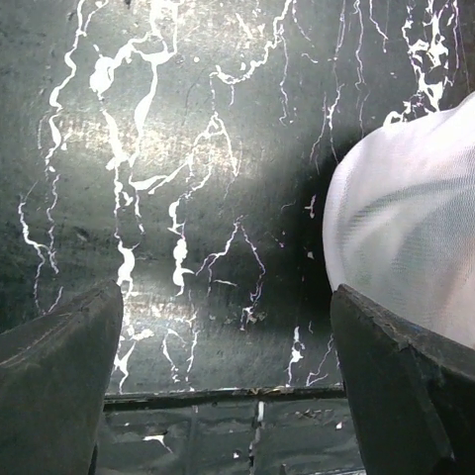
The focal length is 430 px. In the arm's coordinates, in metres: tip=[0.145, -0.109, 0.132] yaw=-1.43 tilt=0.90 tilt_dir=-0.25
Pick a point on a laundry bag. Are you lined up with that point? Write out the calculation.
Laundry bag: pixel (465, 187)
Spot straight below the gripper: (141, 259)
Offset right in the picture ≈ 0.129 m
Offset up in the picture ≈ 0.040 m
Picture right, in the arm's axes = (cos(yaw), sin(yaw)) = (cos(-1.43), sin(-1.43)) = (0.140, -0.990)
Picture up, in the arm's axes = (-sin(yaw), cos(yaw)) = (0.990, 0.140)
Move = offset right × picture right + offset up × picture up = 0.129 × (0.140, -0.990) + 0.040 × (0.990, 0.140) = (0.058, -0.122) m
Goal = tip + move = (0.145, -0.109) + (0.058, -0.122) = (0.203, -0.231) m
Distance to move = √(0.058² + (-0.122)²) = 0.135 m
Lined up (within 0.02 m)? 0.135 ≥ 0.02, so no
